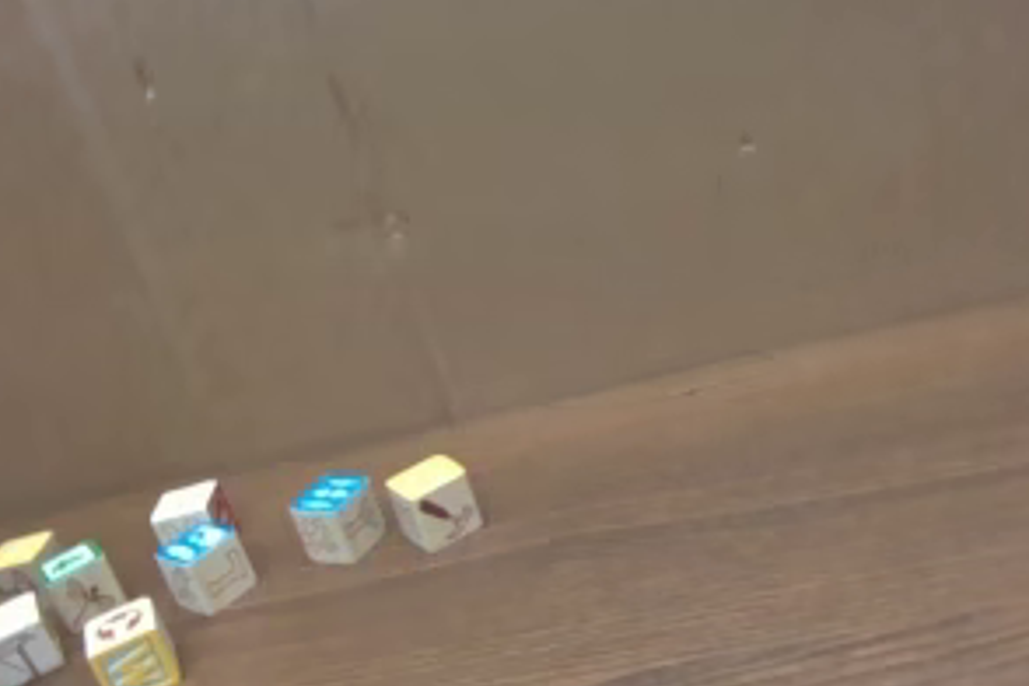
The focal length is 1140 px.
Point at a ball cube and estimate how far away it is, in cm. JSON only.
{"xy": [334, 509], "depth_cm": 52.7}
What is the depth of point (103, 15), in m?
0.580
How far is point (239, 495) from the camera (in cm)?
64.9
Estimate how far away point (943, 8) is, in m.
0.538
